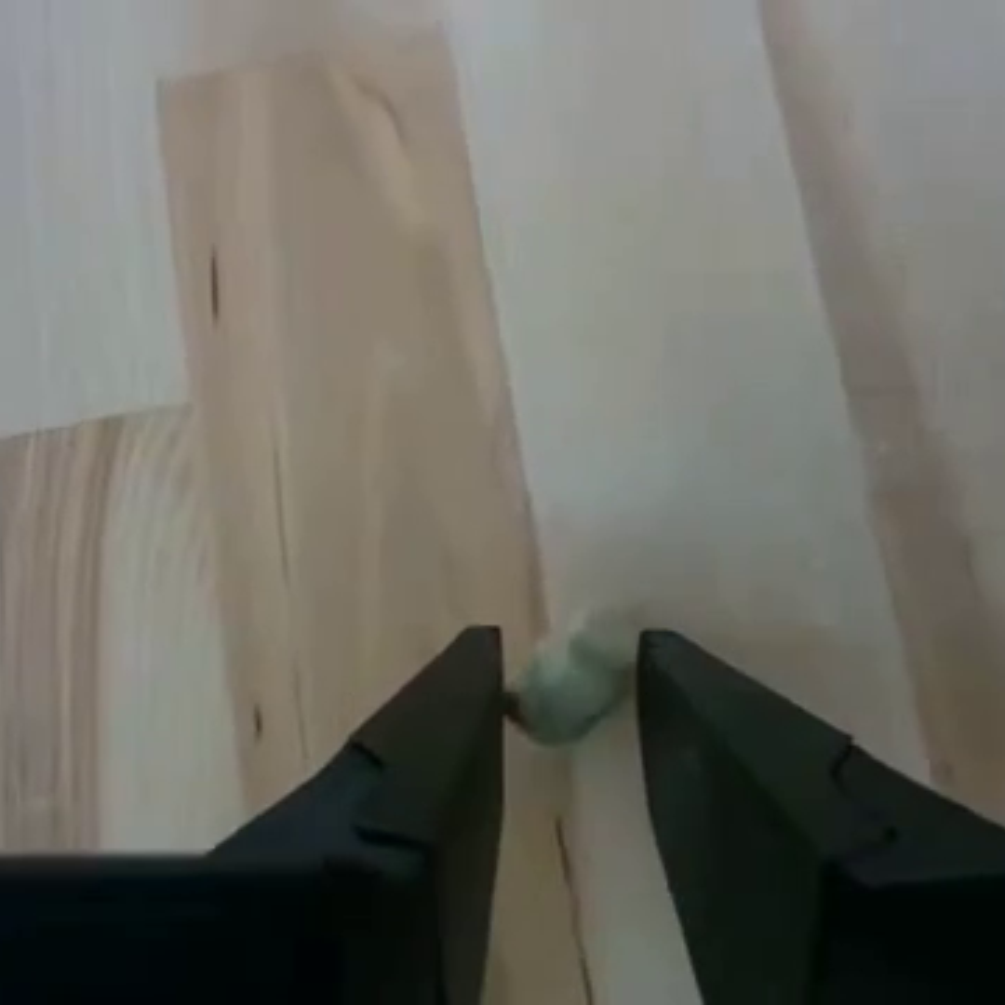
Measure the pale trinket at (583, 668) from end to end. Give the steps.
Actual span ≈ 2.0 cm
Edges: (523, 730), (635, 617)
Span in pixels = √((635 − 523)² + (730 − 617)²) = 159 px
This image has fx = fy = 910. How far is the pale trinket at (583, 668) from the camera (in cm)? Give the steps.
Depth = focal length × actual span ÷ span in pixels = 910 × 2.0 ÷ 159 = 11.4 cm
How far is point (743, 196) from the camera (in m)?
0.12
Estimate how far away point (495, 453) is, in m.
0.12
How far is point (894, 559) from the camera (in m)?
0.12
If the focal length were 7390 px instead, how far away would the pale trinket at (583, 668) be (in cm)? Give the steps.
Depth = focal length × actual span ÷ span in pixels = 7390 × 2.0 ÷ 159 = 93.0 cm
